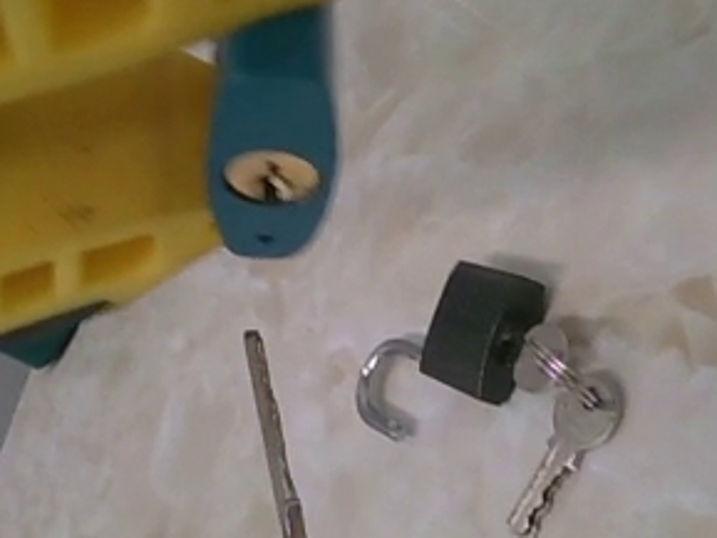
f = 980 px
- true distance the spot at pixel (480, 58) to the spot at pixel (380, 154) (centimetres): 5.1
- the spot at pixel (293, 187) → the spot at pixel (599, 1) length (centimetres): 19.0
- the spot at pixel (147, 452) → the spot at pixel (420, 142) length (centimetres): 18.3
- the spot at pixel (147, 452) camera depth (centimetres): 40.9
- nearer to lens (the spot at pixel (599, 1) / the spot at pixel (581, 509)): spot at pixel (581, 509)
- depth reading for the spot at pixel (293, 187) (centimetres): 11.2
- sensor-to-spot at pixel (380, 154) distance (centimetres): 34.4
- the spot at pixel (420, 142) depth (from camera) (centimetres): 32.4
